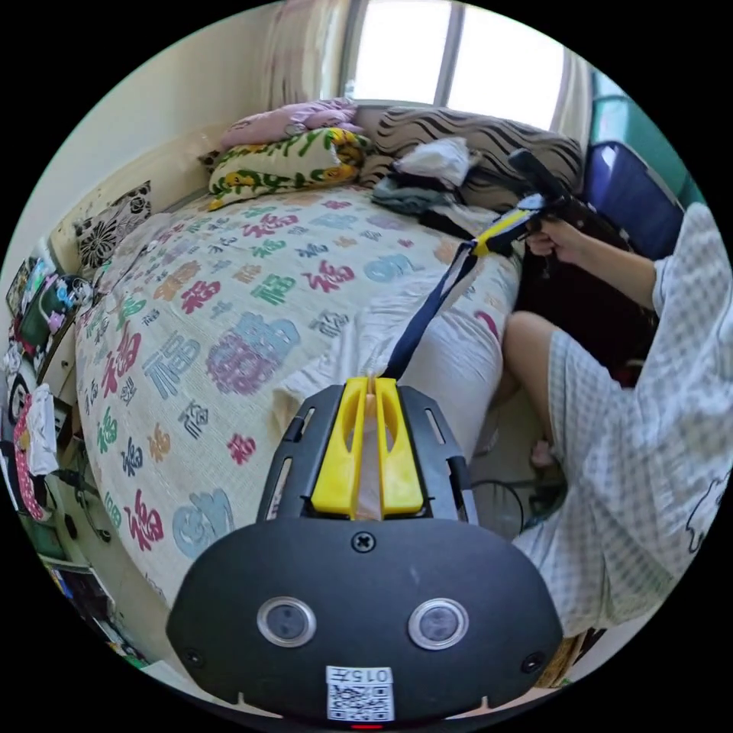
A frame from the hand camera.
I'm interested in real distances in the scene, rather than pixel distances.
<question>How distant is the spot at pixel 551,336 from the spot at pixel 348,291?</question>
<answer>about 43.4 centimetres</answer>
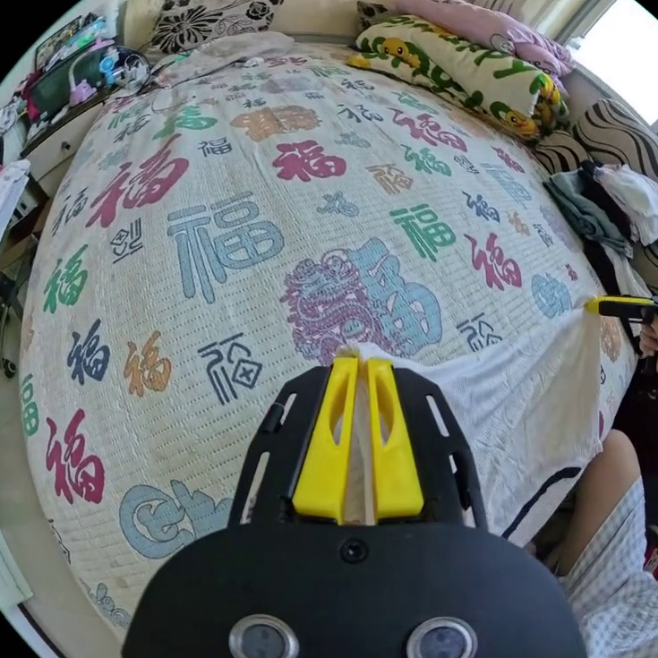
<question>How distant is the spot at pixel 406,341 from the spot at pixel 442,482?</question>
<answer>about 20.8 centimetres</answer>
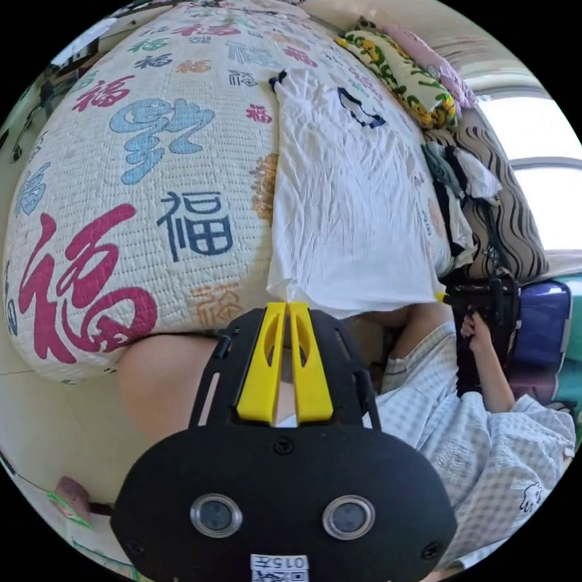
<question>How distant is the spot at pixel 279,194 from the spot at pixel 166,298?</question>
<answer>about 17.2 centimetres</answer>
